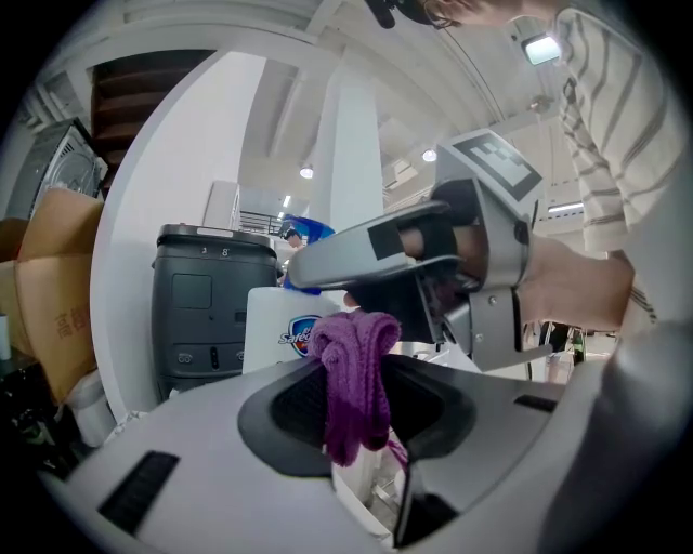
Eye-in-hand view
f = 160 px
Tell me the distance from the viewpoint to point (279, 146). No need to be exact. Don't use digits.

four thousand twenty-eight millimetres

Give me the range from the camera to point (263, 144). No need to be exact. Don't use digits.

three thousand seven hundred eighty millimetres

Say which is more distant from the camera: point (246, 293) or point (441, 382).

point (246, 293)

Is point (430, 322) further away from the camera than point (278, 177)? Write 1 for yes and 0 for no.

0

